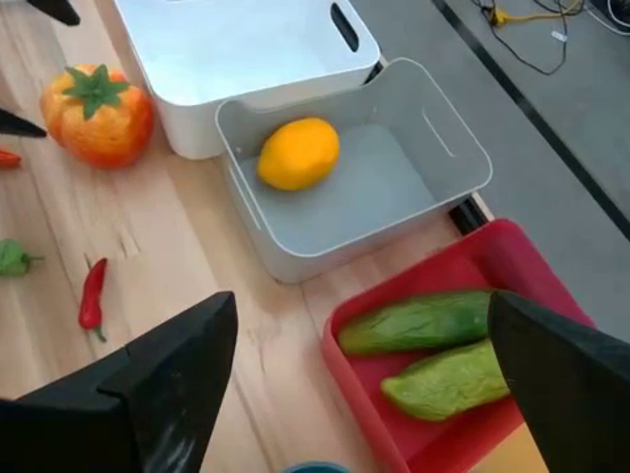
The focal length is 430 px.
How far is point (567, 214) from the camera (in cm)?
161.0
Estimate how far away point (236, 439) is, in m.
0.29
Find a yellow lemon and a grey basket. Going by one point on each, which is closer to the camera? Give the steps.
Yellow lemon: at (299, 153), depth ≈ 34.8 cm
Grey basket: at (414, 164), depth ≈ 42.4 cm
Comparison: 34.8 < 42.4
Answer: yellow lemon
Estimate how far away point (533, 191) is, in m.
1.62
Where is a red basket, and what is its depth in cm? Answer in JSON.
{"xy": [492, 260], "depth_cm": 37.2}
